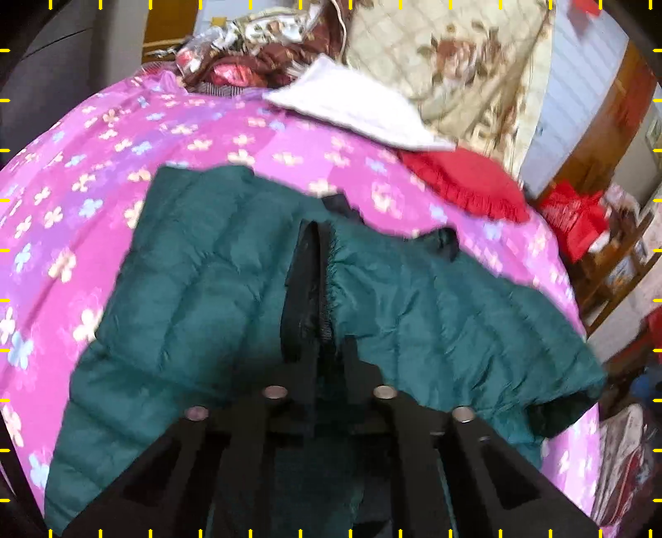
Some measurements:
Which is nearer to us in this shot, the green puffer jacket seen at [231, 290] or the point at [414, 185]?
the green puffer jacket seen at [231, 290]
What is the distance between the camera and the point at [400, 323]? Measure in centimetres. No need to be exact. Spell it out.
seventeen centimetres
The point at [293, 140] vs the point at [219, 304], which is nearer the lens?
the point at [219, 304]
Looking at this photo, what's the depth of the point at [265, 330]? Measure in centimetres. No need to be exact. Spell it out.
fourteen centimetres
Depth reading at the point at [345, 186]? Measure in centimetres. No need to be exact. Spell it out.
thirty-five centimetres
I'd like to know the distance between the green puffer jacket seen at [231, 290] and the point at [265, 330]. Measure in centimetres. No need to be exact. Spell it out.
three centimetres
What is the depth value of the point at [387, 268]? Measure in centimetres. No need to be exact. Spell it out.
eighteen centimetres
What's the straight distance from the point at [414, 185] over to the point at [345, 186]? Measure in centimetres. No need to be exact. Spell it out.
sixteen centimetres
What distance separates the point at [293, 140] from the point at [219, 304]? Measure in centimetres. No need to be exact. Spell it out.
thirty-six centimetres
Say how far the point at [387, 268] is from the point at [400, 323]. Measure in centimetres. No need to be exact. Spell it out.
four centimetres
